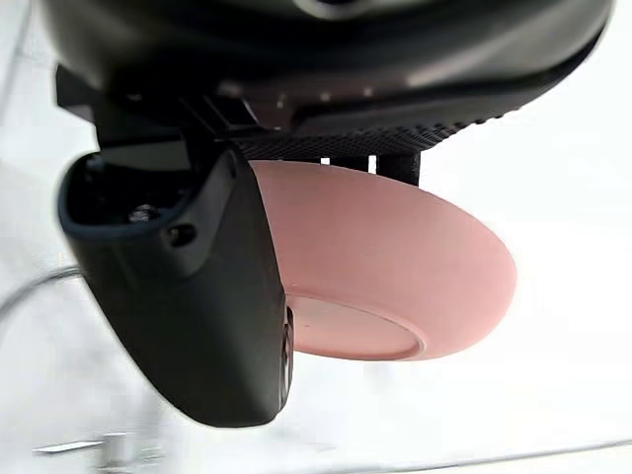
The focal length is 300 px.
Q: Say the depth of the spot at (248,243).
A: About 6.2 cm.
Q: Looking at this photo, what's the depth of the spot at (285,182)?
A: About 9.1 cm.
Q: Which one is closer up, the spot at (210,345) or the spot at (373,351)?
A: The spot at (210,345).
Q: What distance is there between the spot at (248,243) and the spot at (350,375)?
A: About 39.9 cm.
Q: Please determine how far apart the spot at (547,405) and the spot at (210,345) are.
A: About 45.7 cm.
